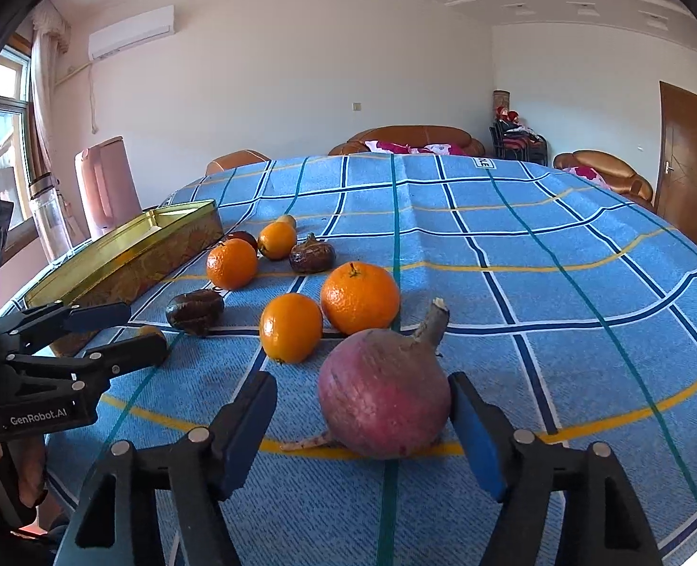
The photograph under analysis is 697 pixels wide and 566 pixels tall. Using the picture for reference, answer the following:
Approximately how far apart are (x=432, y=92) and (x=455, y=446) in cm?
385.2

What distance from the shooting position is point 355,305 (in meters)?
0.158

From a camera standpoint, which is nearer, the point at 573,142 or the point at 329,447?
the point at 329,447

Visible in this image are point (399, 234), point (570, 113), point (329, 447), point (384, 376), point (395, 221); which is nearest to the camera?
point (384, 376)

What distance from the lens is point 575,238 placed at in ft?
0.794

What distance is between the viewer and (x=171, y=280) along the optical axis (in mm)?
278

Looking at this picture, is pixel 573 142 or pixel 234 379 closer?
pixel 234 379

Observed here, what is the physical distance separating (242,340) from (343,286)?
7.7 centimetres

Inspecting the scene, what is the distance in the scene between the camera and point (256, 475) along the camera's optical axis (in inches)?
3.95

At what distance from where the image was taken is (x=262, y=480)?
9.8 cm

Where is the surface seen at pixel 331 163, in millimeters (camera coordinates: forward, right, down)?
(466, -29, -202)

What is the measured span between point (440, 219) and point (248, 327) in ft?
0.826

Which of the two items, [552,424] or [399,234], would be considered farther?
[399,234]

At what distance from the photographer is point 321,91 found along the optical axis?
7.909 ft

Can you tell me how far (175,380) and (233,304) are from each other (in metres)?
0.081

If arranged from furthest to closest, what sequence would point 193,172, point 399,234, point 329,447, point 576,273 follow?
1. point 193,172
2. point 399,234
3. point 576,273
4. point 329,447

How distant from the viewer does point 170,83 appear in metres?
1.705

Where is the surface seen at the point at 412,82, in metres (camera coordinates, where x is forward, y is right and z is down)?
(2.770, 0.710, -2.353)

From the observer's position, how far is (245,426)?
76 mm

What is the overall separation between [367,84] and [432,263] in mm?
3139

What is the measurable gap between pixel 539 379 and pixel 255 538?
0.502 feet

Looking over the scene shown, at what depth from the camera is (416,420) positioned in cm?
8.4

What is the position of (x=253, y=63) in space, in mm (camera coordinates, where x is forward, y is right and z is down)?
(1986, -864, -1990)
